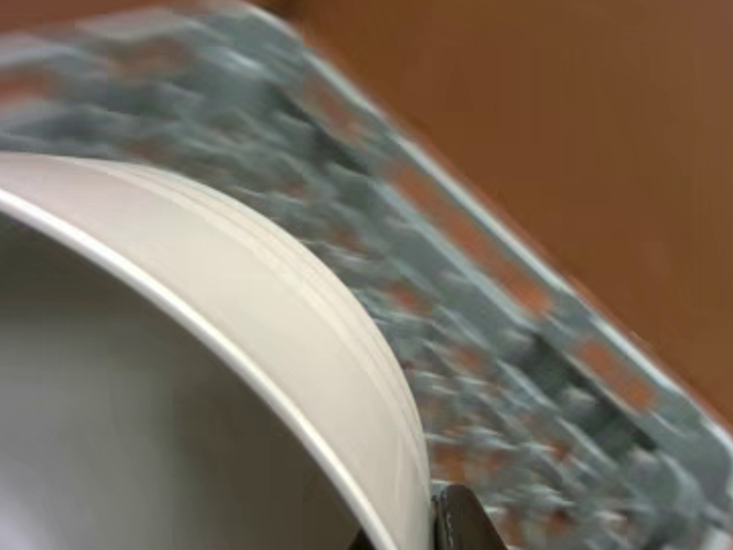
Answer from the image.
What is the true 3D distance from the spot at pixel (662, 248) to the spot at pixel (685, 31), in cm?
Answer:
17.3
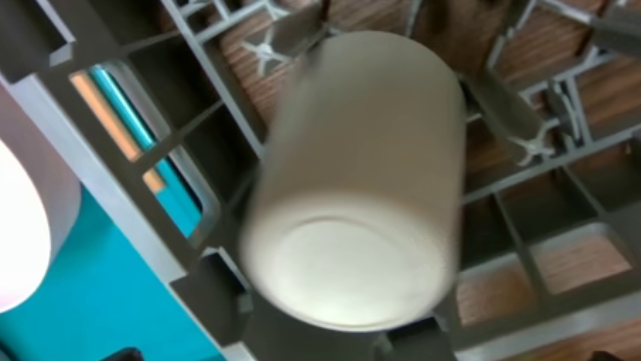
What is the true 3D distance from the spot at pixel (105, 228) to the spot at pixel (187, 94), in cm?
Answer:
10.6
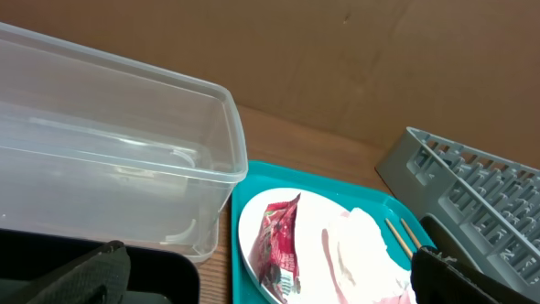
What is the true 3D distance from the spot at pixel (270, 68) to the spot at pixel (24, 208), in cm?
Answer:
46.1
